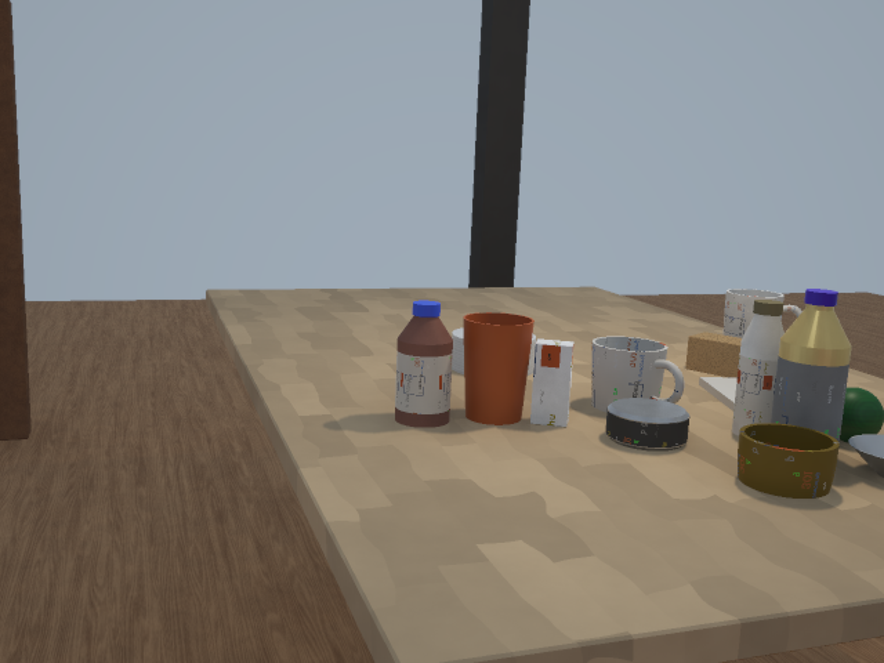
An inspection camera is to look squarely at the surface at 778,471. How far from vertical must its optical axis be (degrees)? approximately 87 deg
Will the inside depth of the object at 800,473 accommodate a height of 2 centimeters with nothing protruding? yes
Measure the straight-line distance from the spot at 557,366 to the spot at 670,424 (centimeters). approximately 14 centimeters
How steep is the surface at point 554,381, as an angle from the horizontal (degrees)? approximately 90 deg
